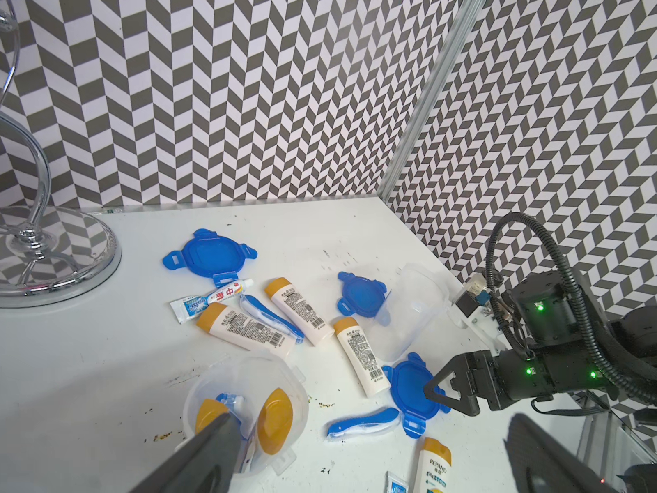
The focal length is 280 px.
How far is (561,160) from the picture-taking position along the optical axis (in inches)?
20.37

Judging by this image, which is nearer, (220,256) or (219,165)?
(220,256)

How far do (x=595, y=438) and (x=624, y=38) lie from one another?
2.186 ft

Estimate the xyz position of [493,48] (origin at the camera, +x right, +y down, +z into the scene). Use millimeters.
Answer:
(365, -407, 595)

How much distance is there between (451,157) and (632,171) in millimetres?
352

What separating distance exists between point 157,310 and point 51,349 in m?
0.093

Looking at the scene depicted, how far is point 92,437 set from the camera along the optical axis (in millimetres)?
271

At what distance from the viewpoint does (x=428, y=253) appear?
0.715 metres

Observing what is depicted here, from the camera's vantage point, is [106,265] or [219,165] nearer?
[106,265]

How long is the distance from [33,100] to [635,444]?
1092 mm

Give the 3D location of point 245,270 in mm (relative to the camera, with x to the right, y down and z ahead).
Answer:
(-131, 40, 471)

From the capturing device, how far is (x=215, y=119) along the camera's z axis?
49.7cm

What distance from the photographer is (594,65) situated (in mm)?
462

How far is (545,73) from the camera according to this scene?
0.523m

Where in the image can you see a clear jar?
(247, 396)

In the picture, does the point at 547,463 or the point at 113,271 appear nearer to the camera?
the point at 547,463

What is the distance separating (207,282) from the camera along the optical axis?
43.2cm

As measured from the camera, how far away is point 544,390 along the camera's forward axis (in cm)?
25.8
